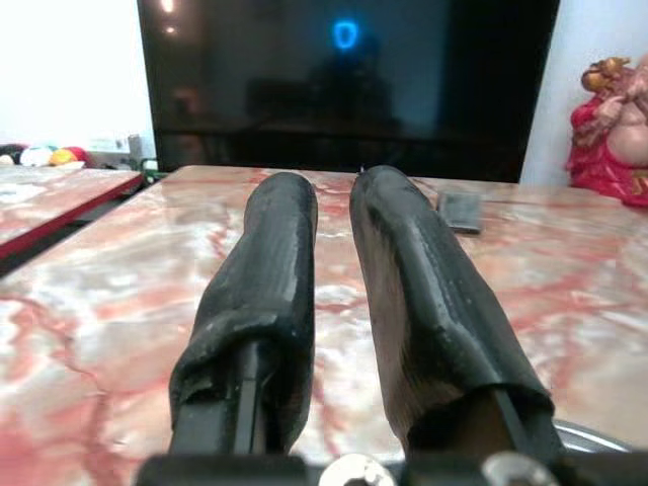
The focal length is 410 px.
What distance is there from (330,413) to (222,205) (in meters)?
0.45

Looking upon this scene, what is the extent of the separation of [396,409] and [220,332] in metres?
0.04

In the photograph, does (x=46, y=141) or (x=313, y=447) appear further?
(x=46, y=141)

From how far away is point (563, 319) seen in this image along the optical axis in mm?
387

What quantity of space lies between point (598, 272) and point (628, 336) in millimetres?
137

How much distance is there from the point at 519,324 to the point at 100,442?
345 millimetres

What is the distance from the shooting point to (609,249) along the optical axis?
55.3cm

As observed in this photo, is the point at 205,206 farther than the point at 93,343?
Yes

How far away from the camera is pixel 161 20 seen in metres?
1.04

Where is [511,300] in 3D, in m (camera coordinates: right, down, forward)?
(0.196, 0.062, 0.413)

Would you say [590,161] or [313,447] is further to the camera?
[590,161]

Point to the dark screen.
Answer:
(344, 81)

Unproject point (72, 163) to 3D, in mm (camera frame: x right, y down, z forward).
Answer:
(-727, -223, 1203)

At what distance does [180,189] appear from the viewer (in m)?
0.73

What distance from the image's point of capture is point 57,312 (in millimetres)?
367

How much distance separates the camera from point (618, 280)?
0.47 metres

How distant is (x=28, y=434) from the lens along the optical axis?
25.0cm

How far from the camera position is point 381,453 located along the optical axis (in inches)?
9.62
